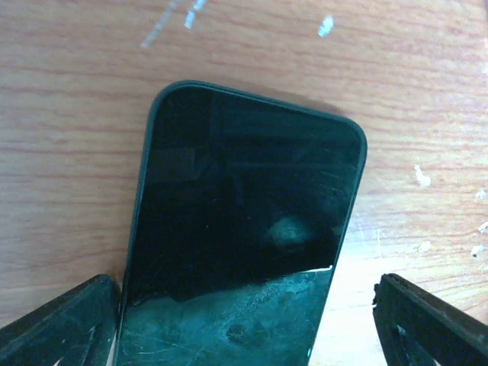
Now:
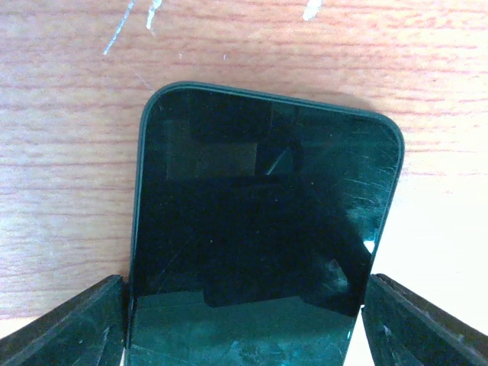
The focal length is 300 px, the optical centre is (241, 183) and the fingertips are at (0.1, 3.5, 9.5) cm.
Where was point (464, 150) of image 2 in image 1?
[425, 149]
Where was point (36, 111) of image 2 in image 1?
[66, 97]
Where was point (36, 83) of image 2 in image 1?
[69, 69]
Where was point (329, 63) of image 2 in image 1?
[335, 73]
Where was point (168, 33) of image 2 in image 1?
[204, 34]
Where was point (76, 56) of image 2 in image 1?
[114, 46]
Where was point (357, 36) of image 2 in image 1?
[357, 53]
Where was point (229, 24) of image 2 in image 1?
[258, 32]
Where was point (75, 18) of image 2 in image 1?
[116, 10]
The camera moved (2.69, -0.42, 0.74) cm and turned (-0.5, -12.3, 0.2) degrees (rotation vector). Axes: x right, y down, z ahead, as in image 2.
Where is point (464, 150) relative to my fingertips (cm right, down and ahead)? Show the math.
In image 1: (425, 149)
Lens distortion: small
With the camera's turn undone = (425, 149) rotated by (0.5, 12.3, -0.2) degrees = (529, 139)
Parallax in x = 529 - 464 = 65 px
Pixels from centre = 529 - 241 = 288 px
Depth = (focal length · move right - pixels from centre · move ahead) / parallax = (300 · 2.69 - 288 · 0.74) / 65 = (807 - 213.12) / 65 = 593.88 / 65 = 9.1 cm
Right of the camera = (x - centre x) · depth / focal length = (464 - 241) · 9.1 / 300 = 6.8 cm
Down from the camera = (y - centre y) · depth / focal length = (150 - 183) · 9.1 / 300 = -1.0 cm
Offset = (right, down, depth) - fingertips = (6.8, -1.0, 9.1) - (0.1, 3.5, 9.5) = (6.7, -4.5, -0.4) cm
Between the fingers? no
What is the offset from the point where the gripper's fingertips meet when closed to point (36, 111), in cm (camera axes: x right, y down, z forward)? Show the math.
In image 1: (66, 97)
Lens distortion: small
With the camera's turn undone = (66, 97) rotated by (0.5, 12.3, -0.2) degrees = (143, 103)
Parallax in x = 143 - 36 = 107 px
Pixels from centre = 143 - 241 = -98 px
Depth = (focal length · move right - pixels from centre · move ahead) / parallax = (300 · 2.69 - (-98) · 0.74) / 107 = (807 - (-72.52)) / 107 = 879.52 / 107 = 8.2 cm
Right of the camera = (x - centre x) · depth / focal length = (36 - 241) · 8.2 / 300 = -5.6 cm
Down from the camera = (y - centre y) · depth / focal length = (111 - 183) · 8.2 / 300 = -2.0 cm
Offset = (right, down, depth) - fingertips = (-5.6, -2.0, 8.2) - (0.1, 3.5, 9.5) = (-5.7, -5.5, -1.3) cm
Between the fingers? no
